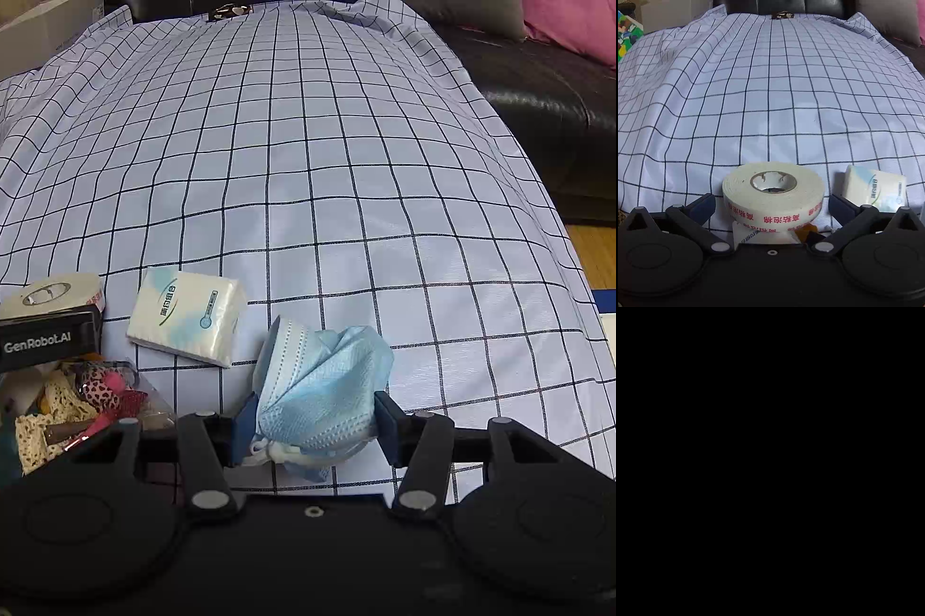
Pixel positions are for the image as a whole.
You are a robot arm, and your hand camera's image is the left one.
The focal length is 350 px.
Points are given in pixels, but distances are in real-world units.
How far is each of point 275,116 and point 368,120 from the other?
0.293 ft

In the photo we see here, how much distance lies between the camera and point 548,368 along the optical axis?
0.191 meters

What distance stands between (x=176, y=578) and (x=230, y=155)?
12.09 inches

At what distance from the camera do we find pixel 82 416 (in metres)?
0.159

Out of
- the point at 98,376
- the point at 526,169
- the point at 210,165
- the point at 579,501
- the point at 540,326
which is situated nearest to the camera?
the point at 579,501

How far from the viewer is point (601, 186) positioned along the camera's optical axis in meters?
0.513

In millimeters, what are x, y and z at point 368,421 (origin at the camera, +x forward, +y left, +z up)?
(117, -21, -39)

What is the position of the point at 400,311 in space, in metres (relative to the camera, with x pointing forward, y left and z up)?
(0.213, -0.057, -0.002)

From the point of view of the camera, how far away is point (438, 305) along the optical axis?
213 millimetres

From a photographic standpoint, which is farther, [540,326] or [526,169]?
[526,169]

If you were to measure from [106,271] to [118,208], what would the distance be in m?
0.060

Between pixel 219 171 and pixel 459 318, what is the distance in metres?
0.219

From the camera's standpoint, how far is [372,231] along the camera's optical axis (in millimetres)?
240

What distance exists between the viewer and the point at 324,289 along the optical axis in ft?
0.741

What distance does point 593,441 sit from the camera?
164 millimetres

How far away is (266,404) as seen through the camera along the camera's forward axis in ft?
0.423

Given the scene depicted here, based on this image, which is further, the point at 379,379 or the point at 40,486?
the point at 379,379
